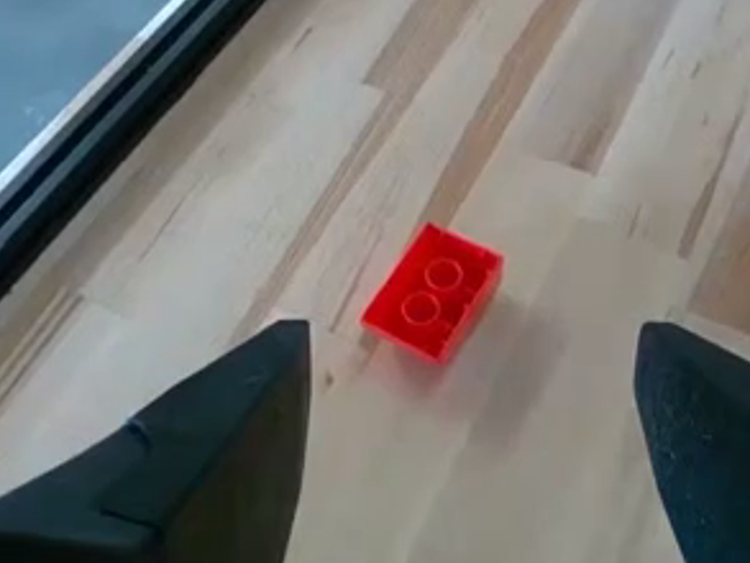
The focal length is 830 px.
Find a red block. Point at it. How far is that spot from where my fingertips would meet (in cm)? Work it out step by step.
Where the fingertips would meet: pixel (489, 365), depth ≈ 11.0 cm
Red block: pixel (433, 298), depth ≈ 29.1 cm
Forward = object depth - fingertip depth = 29.1 - 11.0 = 18.1 cm
Right of the fingertips ≈ -0.3 cm
Down from the fingertips ≈ 0.8 cm
Total distance = sqrt(forward^2 + right^2 + down^2) = sqrt(18.1^2 + (-0.3)^2 + 0.8^2) = 18.1 cm
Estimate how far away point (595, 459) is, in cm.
27.7
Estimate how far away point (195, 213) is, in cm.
34.0
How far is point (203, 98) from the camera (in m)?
0.377
